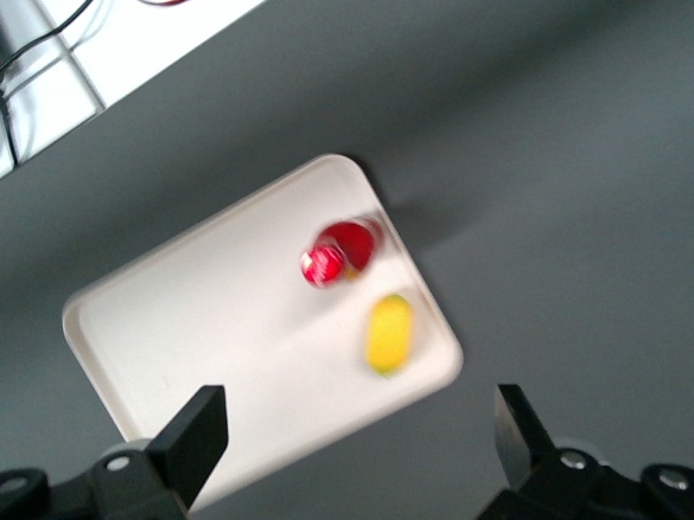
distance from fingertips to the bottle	19 centimeters
